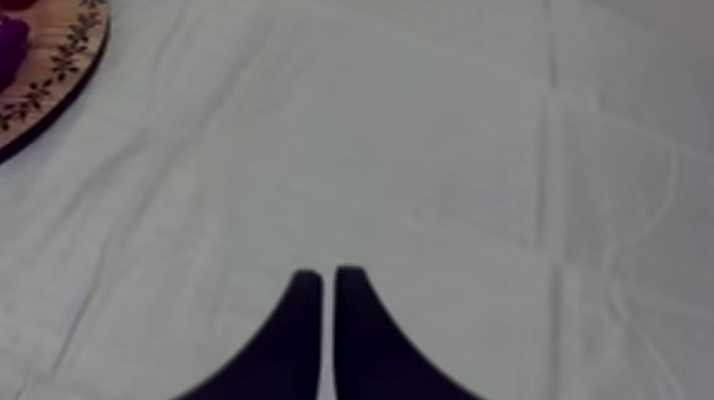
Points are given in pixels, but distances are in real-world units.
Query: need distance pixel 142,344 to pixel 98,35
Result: roughly 23.3 centimeters
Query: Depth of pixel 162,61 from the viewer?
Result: roughly 39.0 centimeters
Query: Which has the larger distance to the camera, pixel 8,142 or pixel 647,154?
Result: pixel 647,154
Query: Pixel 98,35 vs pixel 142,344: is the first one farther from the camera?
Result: yes
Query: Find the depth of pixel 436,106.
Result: roughly 41.5 centimeters
